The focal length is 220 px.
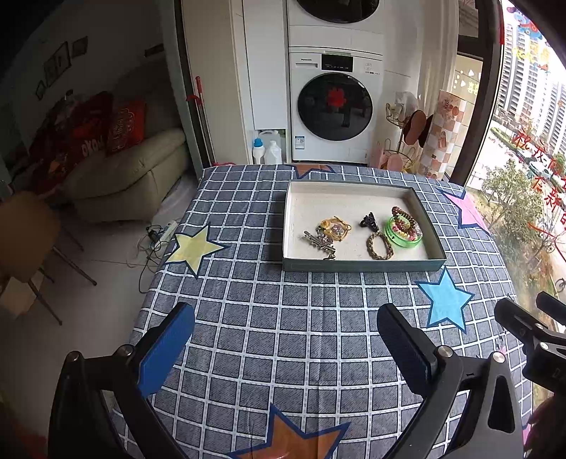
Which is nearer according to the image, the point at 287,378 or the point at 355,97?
the point at 287,378

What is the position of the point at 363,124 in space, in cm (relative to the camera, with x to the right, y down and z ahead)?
(54.3, -72.3, 130.0)

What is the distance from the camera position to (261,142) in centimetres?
141.7

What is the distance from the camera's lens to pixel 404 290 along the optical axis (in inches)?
12.27

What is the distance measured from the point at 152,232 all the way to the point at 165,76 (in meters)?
1.008

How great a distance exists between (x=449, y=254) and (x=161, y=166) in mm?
1282

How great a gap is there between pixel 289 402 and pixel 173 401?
163 mm

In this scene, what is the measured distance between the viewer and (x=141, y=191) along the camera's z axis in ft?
3.190

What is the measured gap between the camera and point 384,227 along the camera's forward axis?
1.326 feet

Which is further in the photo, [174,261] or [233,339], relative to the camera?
[174,261]

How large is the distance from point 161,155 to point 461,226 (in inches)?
51.33

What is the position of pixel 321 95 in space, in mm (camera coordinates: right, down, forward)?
(244, -867, 1204)

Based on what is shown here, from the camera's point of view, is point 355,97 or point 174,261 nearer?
point 174,261

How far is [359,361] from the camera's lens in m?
0.243

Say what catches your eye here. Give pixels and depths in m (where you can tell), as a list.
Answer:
- shallow grey-green tray [360,265]: 0.324 m
- braided bracelet [379,247]
- washing machine [334,112]: 1.271 m
- sofa [133,175]: 0.893 m
- green bangle [404,234]
- gold ornament [334,225]: 0.401 m

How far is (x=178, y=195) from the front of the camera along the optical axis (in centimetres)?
142.3

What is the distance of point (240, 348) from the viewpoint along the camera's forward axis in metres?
0.266

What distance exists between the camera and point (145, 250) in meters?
1.118
